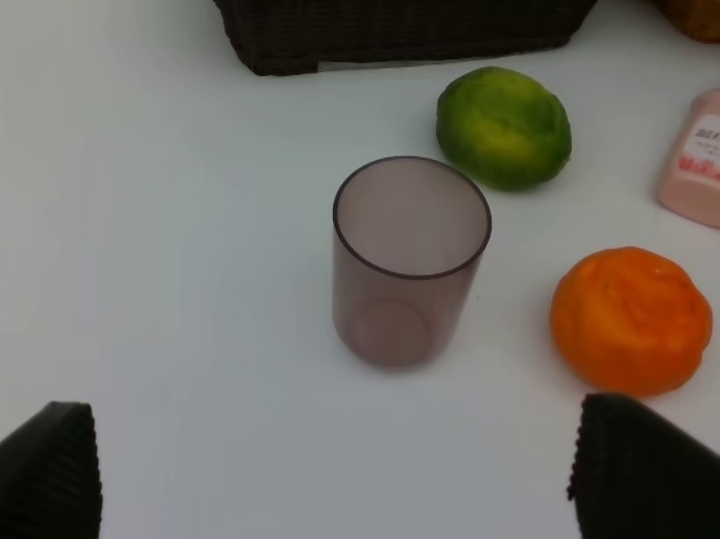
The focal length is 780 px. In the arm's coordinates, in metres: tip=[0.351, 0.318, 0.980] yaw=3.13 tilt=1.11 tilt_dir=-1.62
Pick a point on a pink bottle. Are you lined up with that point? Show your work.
Pink bottle: at (689, 187)
Where the gripper would land if lowered vertically: below the picture
Offset right in the picture ≈ 0.222 m
Offset up in the picture ≈ 0.245 m
Picture right, in the arm's axes = (cos(yaw), sin(yaw)) = (cos(3.13), sin(3.13)) = (-1.000, 0.012)
Picture up, in the arm's axes = (-sin(yaw), cos(yaw)) = (-0.012, -1.000)
Move = offset right × picture right + offset up × picture up = 0.222 × (-1.000, 0.012) + 0.245 × (-0.012, -1.000) = (-0.225, -0.242) m
Target = tip + move = (0.351, 0.318) + (-0.225, -0.242) = (0.126, 0.076) m
Length of the move = √((-0.225)² + (-0.242)²) = 0.330 m
Lined up (within 0.02 m)? 0.330 ≥ 0.02, so no
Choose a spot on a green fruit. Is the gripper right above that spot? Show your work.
Green fruit: at (503, 129)
Where the gripper would land if lowered vertically: below the picture
Offset right in the picture ≈ 0.118 m
Offset up in the picture ≈ 0.266 m
Picture right, in the arm's axes = (cos(yaw), sin(yaw)) = (cos(3.13), sin(3.13)) = (-1.000, 0.012)
Picture up, in the arm's axes = (-sin(yaw), cos(yaw)) = (-0.012, -1.000)
Move = offset right × picture right + offset up × picture up = 0.118 × (-1.000, 0.012) + 0.266 × (-0.012, -1.000) = (-0.121, -0.265) m
Target = tip + move = (0.351, 0.318) + (-0.121, -0.265) = (0.230, 0.053) m
Length of the move = √((-0.121)² + (-0.265)²) = 0.291 m
Lined up (within 0.02 m)? 0.291 ≥ 0.02, so no
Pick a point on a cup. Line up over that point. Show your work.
Cup: at (412, 217)
Where the gripper would land if lowered vertically: below the picture
Offset right in the picture ≈ 0.056 m
Offset up in the picture ≈ 0.182 m
Picture right, in the arm's axes = (cos(yaw), sin(yaw)) = (cos(3.13), sin(3.13)) = (-1.000, 0.012)
Picture up, in the arm's axes = (-sin(yaw), cos(yaw)) = (-0.012, -1.000)
Move = offset right × picture right + offset up × picture up = 0.056 × (-1.000, 0.012) + 0.182 × (-0.012, -1.000) = (-0.058, -0.181) m
Target = tip + move = (0.351, 0.318) + (-0.058, -0.181) = (0.293, 0.137) m
Length of the move = √((-0.058)² + (-0.181)²) = 0.190 m
Already lined up (within 0.02 m)? 0.190 ≥ 0.02, so no
